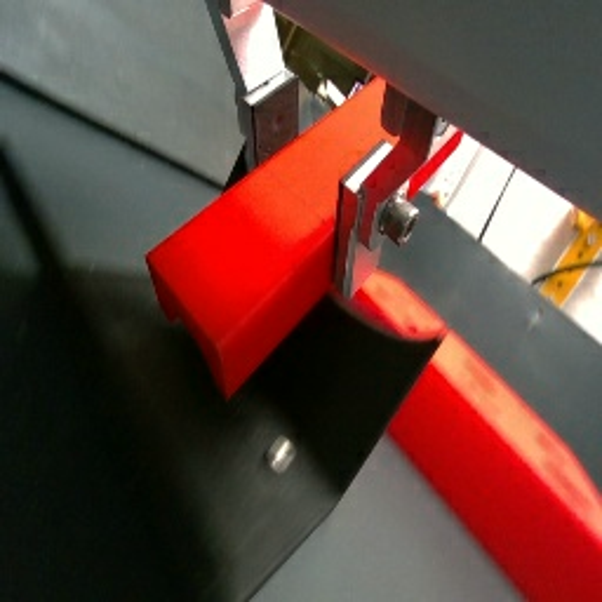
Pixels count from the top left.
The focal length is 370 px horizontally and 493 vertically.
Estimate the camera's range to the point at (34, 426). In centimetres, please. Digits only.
10.2
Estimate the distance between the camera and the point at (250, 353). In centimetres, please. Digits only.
11.0
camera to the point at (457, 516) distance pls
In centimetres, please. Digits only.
23.1
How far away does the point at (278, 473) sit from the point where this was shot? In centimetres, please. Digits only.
14.3
